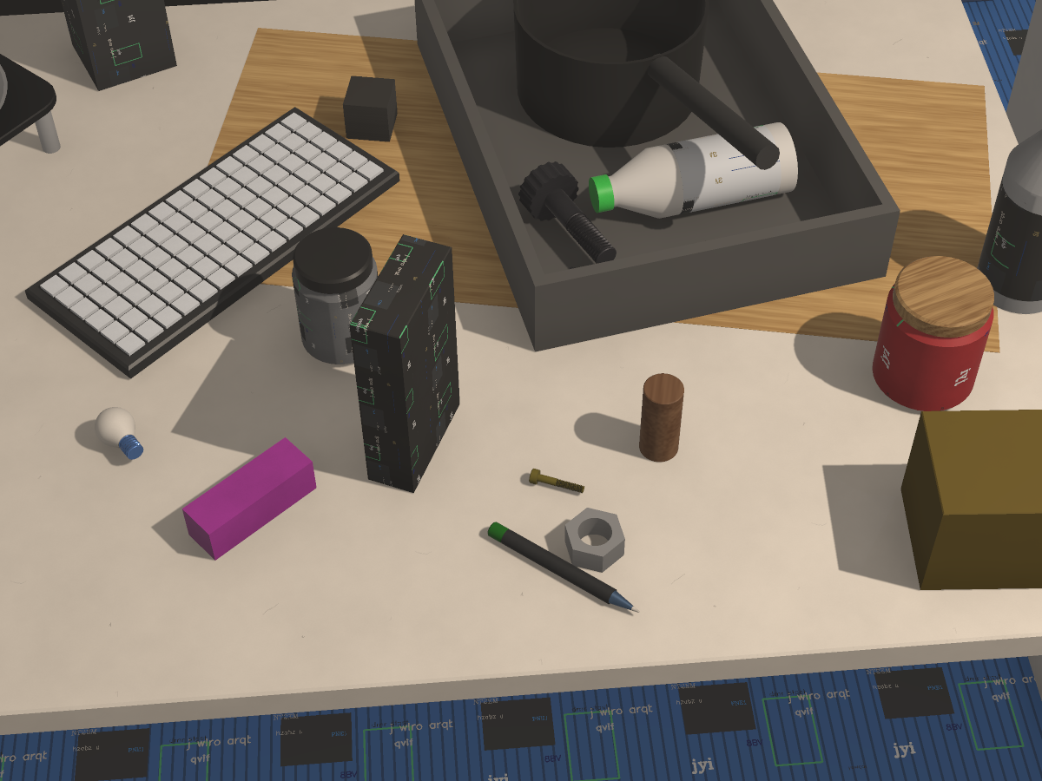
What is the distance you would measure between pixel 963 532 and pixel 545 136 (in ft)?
1.829

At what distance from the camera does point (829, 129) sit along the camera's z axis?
4.783 feet

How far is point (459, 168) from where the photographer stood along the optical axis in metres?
1.522

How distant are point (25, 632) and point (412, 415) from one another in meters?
0.310

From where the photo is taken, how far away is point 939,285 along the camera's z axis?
1.291 m

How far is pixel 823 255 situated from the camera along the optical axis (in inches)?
54.85

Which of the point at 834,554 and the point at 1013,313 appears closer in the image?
the point at 834,554

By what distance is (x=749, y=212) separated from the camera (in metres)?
1.481

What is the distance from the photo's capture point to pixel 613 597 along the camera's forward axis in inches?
48.15

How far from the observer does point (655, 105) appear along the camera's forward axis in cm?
150.8

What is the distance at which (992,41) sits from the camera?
262.6cm

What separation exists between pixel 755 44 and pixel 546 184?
28.2 centimetres

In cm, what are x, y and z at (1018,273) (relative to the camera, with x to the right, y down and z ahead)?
(39.3, -9.2, 137.6)

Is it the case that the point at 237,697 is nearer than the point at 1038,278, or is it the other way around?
the point at 237,697

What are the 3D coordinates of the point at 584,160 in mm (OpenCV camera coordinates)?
(56, -201, 1524)

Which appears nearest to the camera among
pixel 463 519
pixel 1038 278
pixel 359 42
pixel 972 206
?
pixel 463 519

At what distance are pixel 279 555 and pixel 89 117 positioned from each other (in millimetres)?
524
